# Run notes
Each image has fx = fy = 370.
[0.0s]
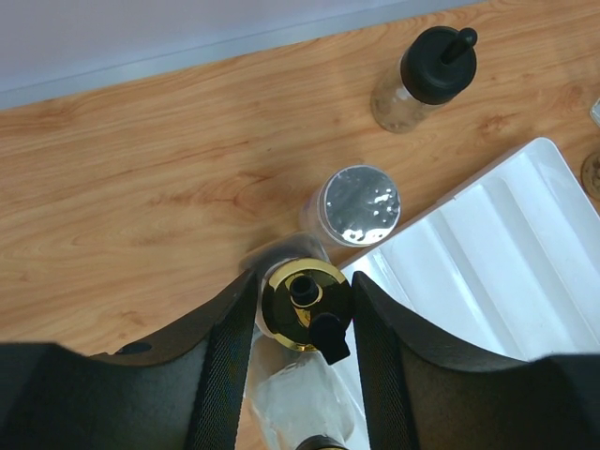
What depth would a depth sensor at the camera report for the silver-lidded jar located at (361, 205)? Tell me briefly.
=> Maybe 10.1 inches.
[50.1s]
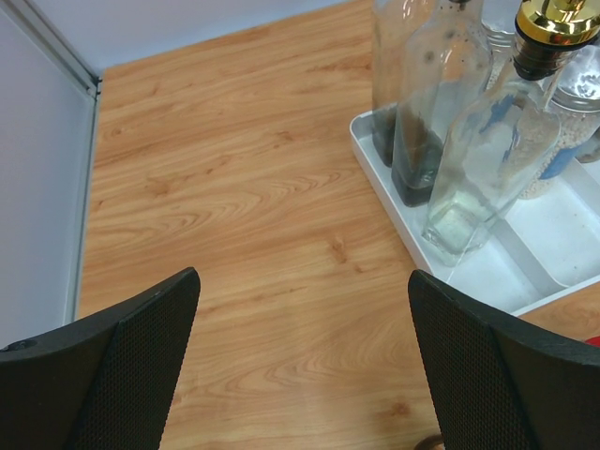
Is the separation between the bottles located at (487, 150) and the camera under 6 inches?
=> no
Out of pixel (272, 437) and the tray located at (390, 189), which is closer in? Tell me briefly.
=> Looks like pixel (272, 437).
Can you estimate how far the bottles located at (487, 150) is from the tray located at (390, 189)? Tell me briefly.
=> Somewhere around 8.0 inches.
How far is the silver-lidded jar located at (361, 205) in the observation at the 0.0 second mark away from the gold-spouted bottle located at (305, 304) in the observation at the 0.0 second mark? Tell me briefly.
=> It comes to 5.4 inches.
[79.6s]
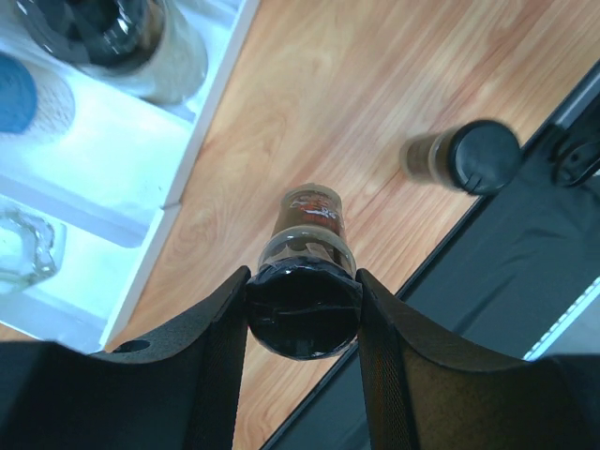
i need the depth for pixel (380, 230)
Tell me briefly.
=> It's roughly 12.0 inches from the lens.
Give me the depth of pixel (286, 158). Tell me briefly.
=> Somewhere near 11.6 inches.
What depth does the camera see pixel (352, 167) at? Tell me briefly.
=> Estimated at 11.7 inches.
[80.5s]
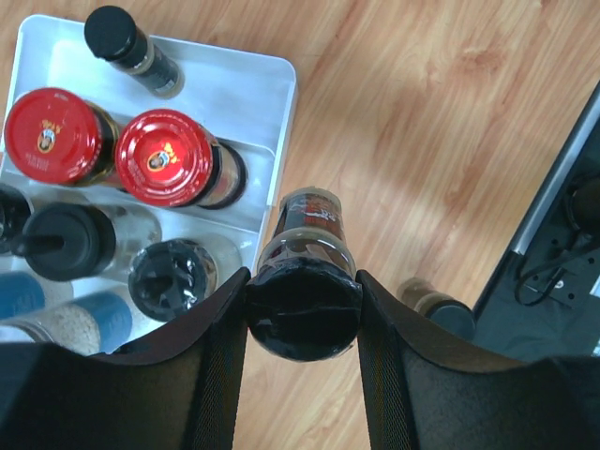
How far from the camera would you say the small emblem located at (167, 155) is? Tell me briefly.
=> Close to 9.6 inches.
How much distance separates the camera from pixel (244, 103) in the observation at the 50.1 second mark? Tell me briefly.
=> 21.0 inches or so.
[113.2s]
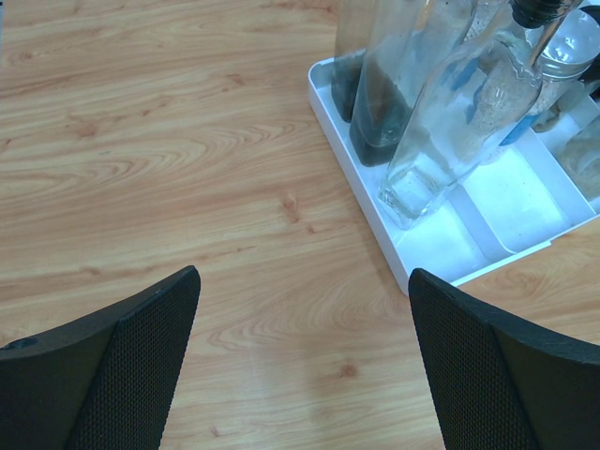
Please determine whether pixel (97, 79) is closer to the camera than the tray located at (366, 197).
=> no
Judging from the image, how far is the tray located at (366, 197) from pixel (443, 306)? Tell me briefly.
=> roughly 9.9 inches
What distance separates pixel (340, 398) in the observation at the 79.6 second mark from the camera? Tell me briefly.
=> About 12.9 inches from the camera.
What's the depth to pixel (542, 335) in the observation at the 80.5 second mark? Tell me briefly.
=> I'd say 14.5 inches.
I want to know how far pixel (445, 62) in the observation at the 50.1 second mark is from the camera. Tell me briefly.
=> Depth: 9.7 inches.
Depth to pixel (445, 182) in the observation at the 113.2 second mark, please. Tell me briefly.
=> It's 10.7 inches away.
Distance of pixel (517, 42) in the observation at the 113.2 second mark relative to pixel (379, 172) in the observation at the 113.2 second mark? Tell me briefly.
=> Roughly 8.9 inches.
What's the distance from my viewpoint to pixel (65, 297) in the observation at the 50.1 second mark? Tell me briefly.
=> Estimated at 19.6 inches.
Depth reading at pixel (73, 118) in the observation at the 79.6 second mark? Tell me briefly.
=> Approximately 11.1 inches.
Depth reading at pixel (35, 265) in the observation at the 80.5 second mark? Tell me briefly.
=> Depth: 10.8 inches.
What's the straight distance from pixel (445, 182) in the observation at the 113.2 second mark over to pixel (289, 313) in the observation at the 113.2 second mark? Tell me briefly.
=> About 7.3 inches, straight-line.
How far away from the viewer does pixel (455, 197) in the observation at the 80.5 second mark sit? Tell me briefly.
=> 14.7 inches.
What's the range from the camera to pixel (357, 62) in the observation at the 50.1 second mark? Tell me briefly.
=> Estimated at 20.8 inches.
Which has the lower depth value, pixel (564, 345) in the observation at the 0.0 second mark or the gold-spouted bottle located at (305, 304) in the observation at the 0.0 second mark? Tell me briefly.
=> The gold-spouted bottle located at (305, 304) in the observation at the 0.0 second mark.
